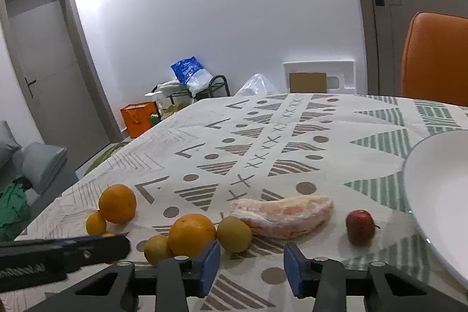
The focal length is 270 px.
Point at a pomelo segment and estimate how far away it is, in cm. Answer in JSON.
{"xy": [284, 217], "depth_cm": 19.8}
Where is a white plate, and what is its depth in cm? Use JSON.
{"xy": [449, 198], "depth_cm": 18.1}
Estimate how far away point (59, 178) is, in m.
1.25
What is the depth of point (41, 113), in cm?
185.2
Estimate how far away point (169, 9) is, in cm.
167.1
